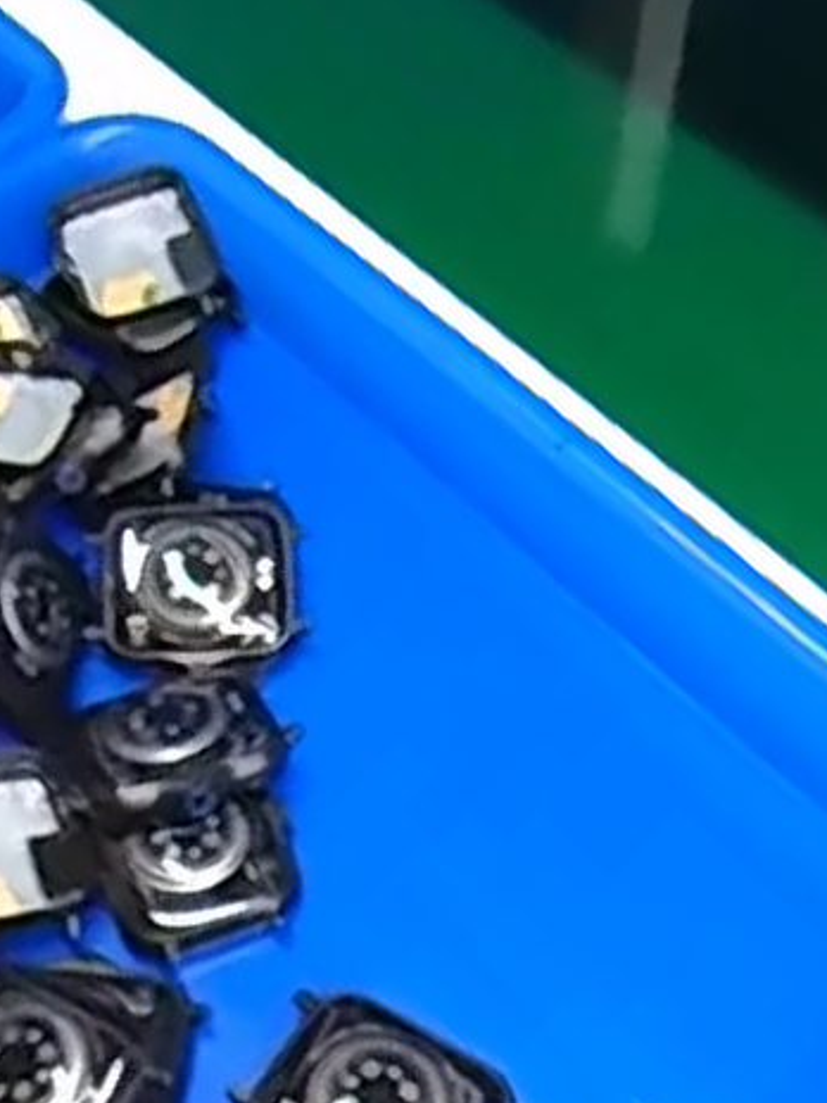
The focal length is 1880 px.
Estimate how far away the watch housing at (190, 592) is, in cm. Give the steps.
Edges: (100, 580), (299, 580)
Physical span: about 4.4 cm
Span in the image = 299 - 100 = 199 px
Depth = focal length * physical span / span in the image = 1880 * 4.4 / 199 = 41.6 cm
